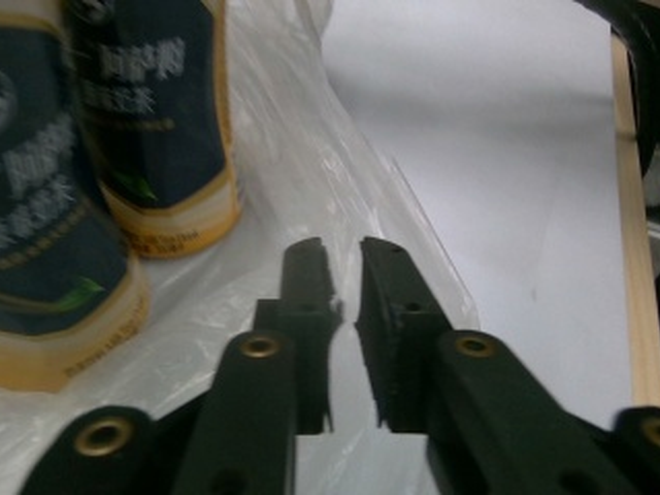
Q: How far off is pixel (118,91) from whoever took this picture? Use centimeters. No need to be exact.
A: 12 cm
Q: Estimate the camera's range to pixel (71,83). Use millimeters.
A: 91 mm
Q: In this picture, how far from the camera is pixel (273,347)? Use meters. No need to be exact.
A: 0.07 m
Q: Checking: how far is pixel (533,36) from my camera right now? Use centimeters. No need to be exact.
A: 34 cm
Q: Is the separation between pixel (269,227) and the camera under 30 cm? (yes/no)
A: yes
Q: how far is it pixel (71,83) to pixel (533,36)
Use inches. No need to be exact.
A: 13 in
